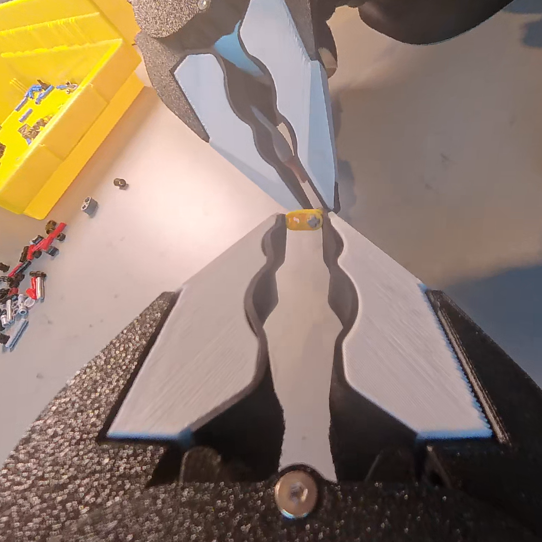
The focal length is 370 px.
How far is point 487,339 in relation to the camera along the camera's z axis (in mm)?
78

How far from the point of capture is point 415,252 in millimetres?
197

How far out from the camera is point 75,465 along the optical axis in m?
0.064

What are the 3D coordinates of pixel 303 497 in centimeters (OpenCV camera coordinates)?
(0.5, 3.2, 5.4)

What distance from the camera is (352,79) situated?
28.4cm

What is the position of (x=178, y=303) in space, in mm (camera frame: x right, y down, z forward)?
(-22, 8, 95)

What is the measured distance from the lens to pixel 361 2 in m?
0.265

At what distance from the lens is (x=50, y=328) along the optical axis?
1.016 ft

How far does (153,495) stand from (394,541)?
0.033 metres

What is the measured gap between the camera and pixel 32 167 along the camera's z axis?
354 millimetres

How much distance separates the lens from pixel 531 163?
0.615 ft

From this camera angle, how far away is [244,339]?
0.083m

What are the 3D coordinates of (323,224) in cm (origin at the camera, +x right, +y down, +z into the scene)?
(2.1, -1.8, 13.7)
